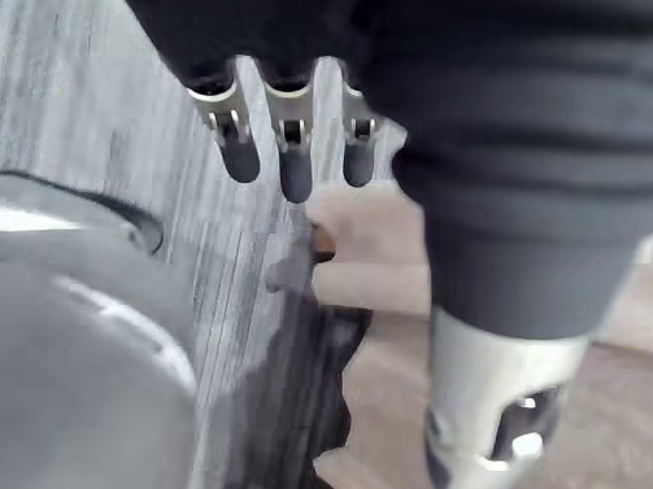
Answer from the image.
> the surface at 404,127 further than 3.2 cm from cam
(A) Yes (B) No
A
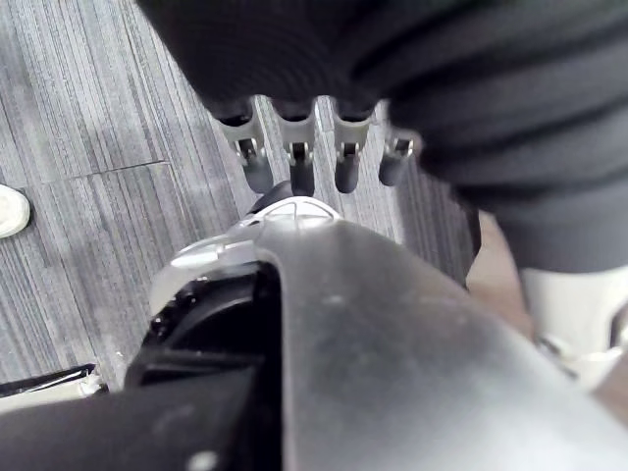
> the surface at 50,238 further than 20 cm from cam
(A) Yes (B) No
A
